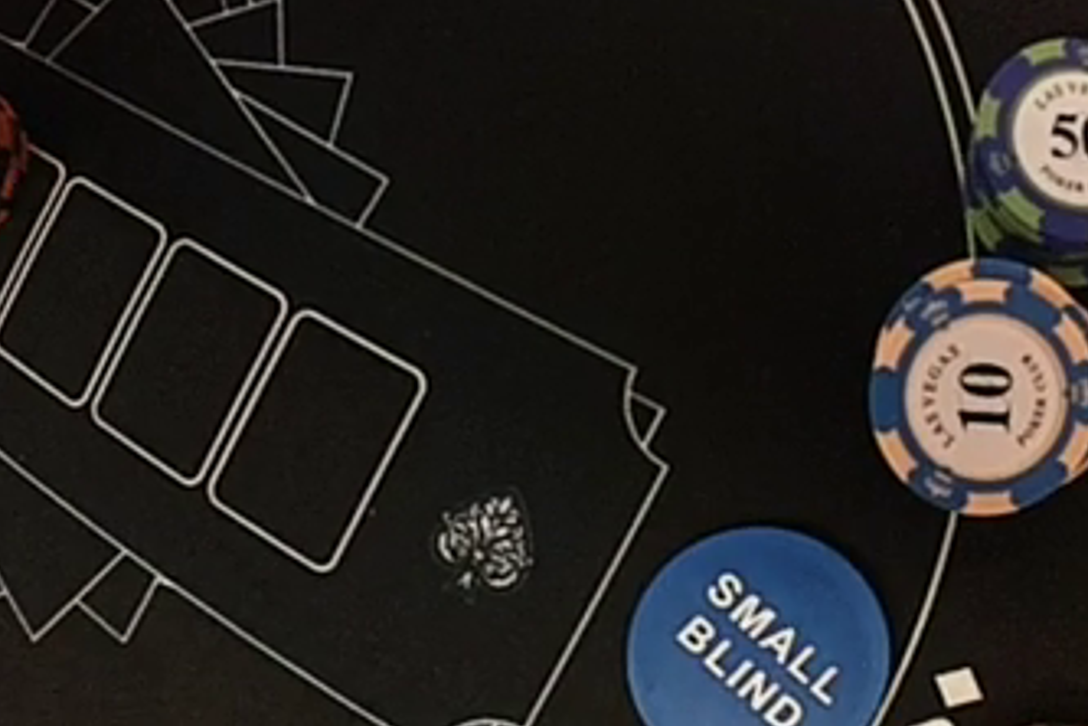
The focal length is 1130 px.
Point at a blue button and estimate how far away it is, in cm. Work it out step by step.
Pixel: (759, 626)
Edges: (628, 657), (887, 657)
Size in the image = 887 - 628 = 259 px
Actual size ≈ 4.8 cm
Depth = focal length × actual size / size in the image = 1130 × 4.8 / 259 = 20.9 cm
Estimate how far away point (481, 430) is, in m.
0.217
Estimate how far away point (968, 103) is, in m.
0.217
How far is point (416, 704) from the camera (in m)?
0.207
